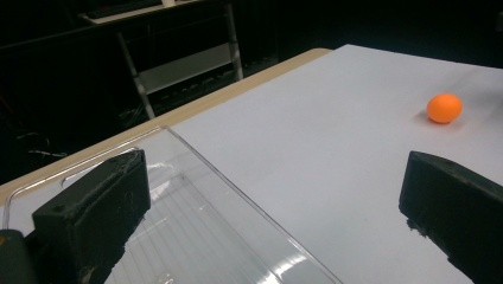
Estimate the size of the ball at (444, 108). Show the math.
Physical span ≈ 4.0 cm
Opposite edges: (444, 94), (444, 123)
Apparent span = 123 - 94 = 29 px
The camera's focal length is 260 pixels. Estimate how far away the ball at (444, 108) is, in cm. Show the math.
Distance from the camera = focal length · physical span / apparent span = 260 · 4.0 / 29 = 35.9 cm
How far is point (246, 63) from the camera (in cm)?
231.0
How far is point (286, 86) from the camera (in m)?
0.522
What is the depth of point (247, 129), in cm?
41.4
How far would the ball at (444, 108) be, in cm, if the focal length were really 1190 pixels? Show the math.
Distance from the camera = focal length · physical span / apparent span = 1190 · 4.0 / 29 = 164.1 cm
